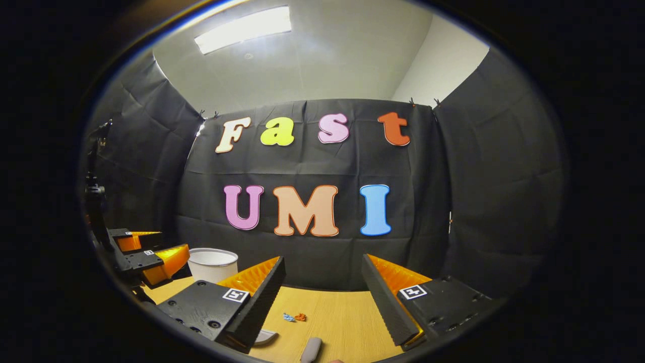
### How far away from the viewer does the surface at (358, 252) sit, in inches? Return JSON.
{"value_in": 33.1}

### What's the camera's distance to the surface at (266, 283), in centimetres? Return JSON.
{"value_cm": 8.7}

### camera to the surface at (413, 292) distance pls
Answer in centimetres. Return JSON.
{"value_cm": 6.0}

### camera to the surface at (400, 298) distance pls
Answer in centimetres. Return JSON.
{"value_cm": 6.1}

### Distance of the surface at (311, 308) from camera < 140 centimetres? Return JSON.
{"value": true}

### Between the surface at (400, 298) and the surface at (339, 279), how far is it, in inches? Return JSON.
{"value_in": 37.7}

